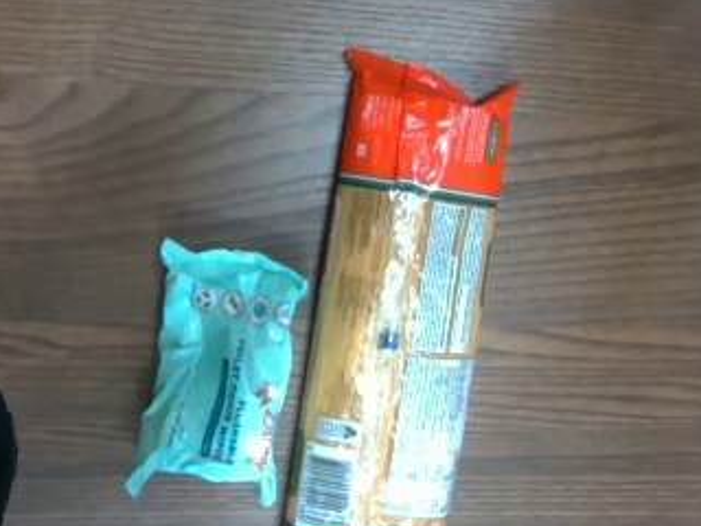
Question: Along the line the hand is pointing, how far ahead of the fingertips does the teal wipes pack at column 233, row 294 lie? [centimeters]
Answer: 22.1 cm from the fingertips.

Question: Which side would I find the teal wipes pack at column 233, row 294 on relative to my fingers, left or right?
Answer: Should be left.

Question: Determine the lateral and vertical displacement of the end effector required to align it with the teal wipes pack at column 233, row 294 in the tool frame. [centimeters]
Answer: You'd move 7.3 cm left and 13.6 cm down.

